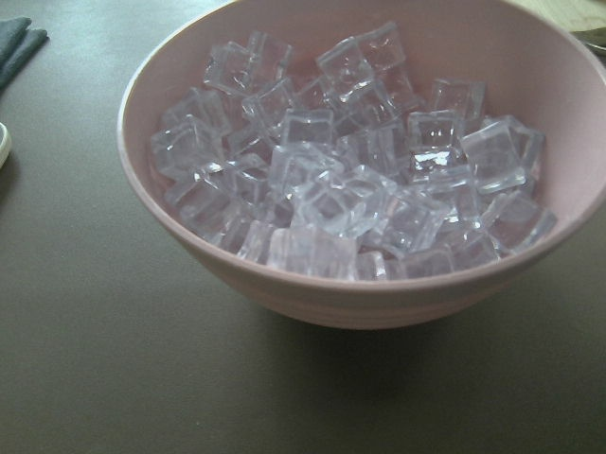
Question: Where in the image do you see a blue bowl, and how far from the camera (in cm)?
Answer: I don't see the blue bowl anywhere in the frame.

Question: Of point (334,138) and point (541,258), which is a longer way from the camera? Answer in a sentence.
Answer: That would be point (334,138).

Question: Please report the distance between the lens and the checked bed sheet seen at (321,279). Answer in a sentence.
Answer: I can't tell, because I don't see any checked bed sheet.

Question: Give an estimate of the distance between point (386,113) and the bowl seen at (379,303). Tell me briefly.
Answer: Straight line: 14.3 cm.

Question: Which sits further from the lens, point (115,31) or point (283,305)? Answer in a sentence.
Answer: Point (115,31) is the more distant one.

